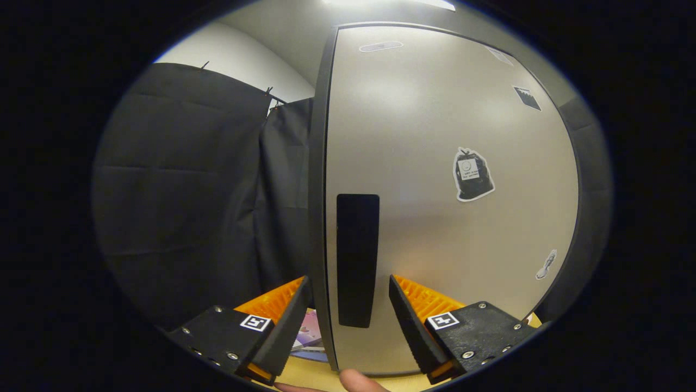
(1) What's nearer the camera in this picture, the cabinet door near (435, 190) or the surface at (250, 117)?
Solution: the cabinet door near (435, 190)
(2) The surface at (280, 325) is how far from the camera?
Solution: 0.067 m
(3) Where along the depth axis is the surface at (489, 213), counting from the camera?
Solution: 0.128 m
